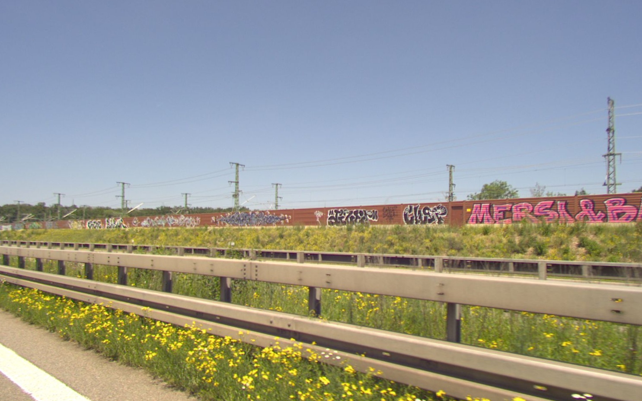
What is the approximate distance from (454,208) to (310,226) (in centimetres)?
1749

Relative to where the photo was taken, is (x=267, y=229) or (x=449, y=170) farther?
(x=449, y=170)

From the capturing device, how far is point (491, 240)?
33.2 m

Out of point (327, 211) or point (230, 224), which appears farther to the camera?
point (230, 224)

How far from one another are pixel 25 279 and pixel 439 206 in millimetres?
35501

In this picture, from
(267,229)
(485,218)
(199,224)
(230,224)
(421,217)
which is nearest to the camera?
(485,218)

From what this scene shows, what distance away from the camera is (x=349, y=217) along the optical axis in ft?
152

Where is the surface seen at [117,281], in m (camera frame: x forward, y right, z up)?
(9.03, -4.30, -1.66)

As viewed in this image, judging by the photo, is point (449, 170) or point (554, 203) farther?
point (449, 170)

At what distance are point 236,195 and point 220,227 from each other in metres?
13.6

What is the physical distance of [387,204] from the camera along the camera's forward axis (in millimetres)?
43263

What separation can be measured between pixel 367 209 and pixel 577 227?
1970cm

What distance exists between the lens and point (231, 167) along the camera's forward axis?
243ft

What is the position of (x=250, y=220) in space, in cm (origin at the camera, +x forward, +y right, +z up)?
(5721, -932, -265)

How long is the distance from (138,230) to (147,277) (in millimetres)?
70765

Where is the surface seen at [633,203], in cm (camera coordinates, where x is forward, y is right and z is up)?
(3006, 2162, -21)

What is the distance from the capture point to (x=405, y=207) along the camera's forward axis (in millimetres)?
42038

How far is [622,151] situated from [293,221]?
110ft

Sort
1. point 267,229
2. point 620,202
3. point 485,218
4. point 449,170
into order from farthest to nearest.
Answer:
1. point 449,170
2. point 267,229
3. point 485,218
4. point 620,202

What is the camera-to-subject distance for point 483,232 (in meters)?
35.1

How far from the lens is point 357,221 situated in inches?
1799

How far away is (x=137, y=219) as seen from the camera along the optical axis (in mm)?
78284

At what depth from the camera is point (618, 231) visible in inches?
1136
